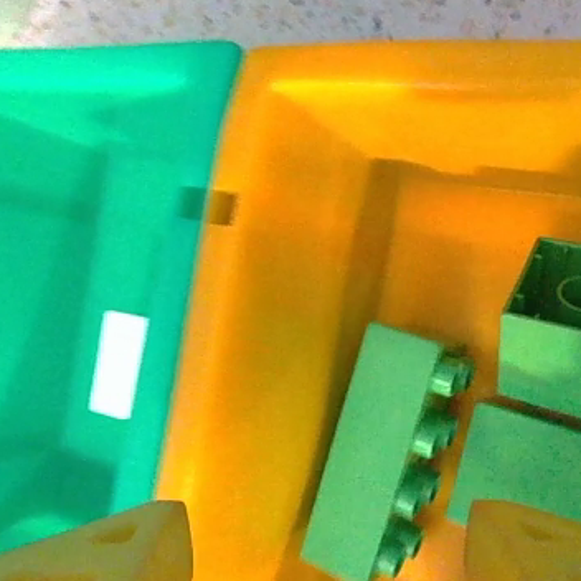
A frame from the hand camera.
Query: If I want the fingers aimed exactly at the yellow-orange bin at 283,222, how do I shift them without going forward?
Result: left: 0.9cm; up: 2.4cm
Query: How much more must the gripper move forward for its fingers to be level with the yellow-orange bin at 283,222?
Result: approximately 6.4cm
